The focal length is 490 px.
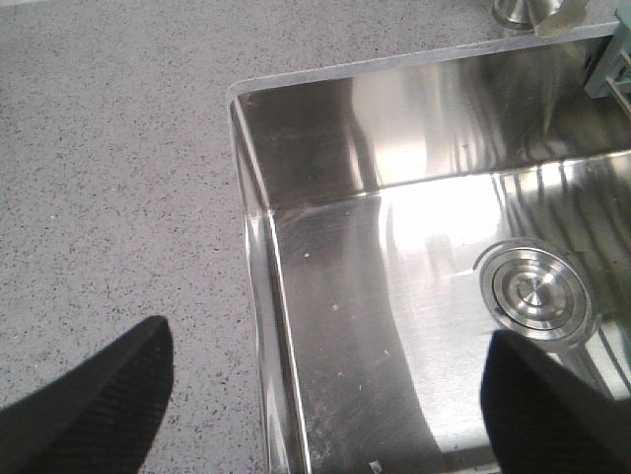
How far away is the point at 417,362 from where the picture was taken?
48.6 cm

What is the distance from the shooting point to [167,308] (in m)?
0.328

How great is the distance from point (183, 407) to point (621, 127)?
0.570m

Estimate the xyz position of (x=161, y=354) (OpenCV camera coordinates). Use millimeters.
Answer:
(-31, 30, 105)

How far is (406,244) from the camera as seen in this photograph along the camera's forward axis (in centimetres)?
56.0

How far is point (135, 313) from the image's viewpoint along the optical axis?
32.7 centimetres

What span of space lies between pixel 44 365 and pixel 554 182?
566 millimetres

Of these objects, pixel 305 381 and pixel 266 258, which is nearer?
pixel 305 381

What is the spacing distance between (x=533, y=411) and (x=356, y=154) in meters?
0.463

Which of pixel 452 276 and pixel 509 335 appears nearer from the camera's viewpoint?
pixel 509 335

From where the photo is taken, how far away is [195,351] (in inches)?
12.28

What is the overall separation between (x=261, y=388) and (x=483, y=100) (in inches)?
14.60

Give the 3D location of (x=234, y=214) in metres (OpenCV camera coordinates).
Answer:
(-0.052, 0.000, 0.365)

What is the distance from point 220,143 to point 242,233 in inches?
3.54

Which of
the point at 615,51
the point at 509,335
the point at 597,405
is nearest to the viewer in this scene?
the point at 597,405

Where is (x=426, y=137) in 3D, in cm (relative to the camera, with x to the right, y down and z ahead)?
(13.7, -8.6, 53.9)

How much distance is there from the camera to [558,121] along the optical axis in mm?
550

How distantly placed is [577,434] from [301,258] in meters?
0.475

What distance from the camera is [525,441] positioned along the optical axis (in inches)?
3.68

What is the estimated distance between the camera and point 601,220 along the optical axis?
0.567 metres

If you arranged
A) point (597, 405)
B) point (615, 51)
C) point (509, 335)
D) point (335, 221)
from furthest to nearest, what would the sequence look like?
1. point (335, 221)
2. point (615, 51)
3. point (509, 335)
4. point (597, 405)

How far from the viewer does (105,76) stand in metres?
0.452
